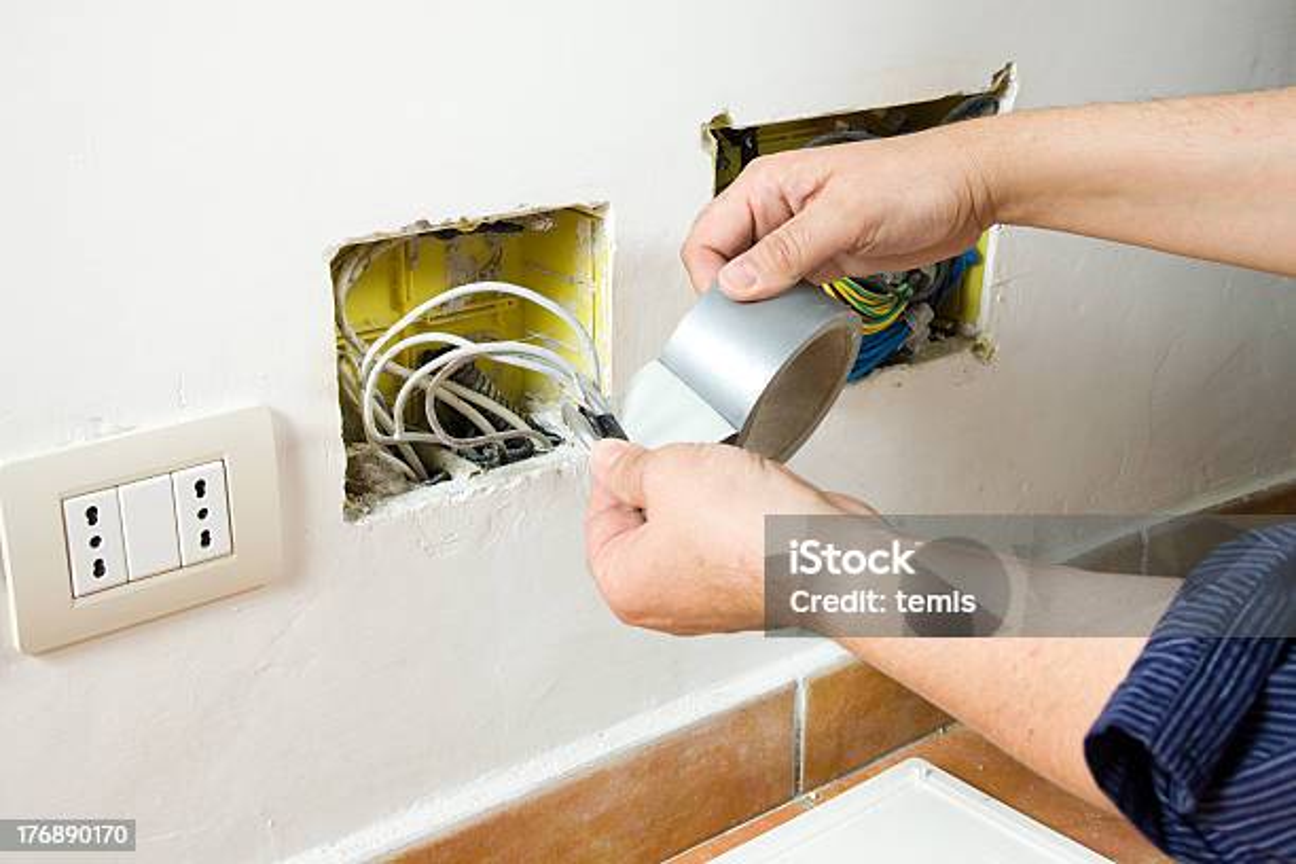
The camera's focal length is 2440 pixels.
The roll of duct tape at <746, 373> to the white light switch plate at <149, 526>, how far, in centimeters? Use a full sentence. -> The distance separating the roll of duct tape at <746, 373> and the white light switch plate at <149, 526> is roughly 27.5 cm.
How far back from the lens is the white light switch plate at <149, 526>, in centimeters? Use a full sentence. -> The scene depth at the white light switch plate at <149, 526> is 108.7 cm.
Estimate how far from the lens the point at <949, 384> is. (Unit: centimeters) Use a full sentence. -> Relative to the camera, the point at <949, 384> sits at a depth of 141.0 cm.
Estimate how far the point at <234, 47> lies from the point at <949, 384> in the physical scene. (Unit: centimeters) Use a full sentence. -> The point at <949, 384> and the point at <234, 47> are 52.9 cm apart.
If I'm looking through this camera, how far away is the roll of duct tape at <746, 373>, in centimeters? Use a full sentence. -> By my estimate, the roll of duct tape at <746, 373> is 106.4 cm from the camera.
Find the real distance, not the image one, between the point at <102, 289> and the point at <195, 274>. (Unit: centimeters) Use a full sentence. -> The vector from the point at <102, 289> to the point at <195, 274> has a length of 4.4 cm.
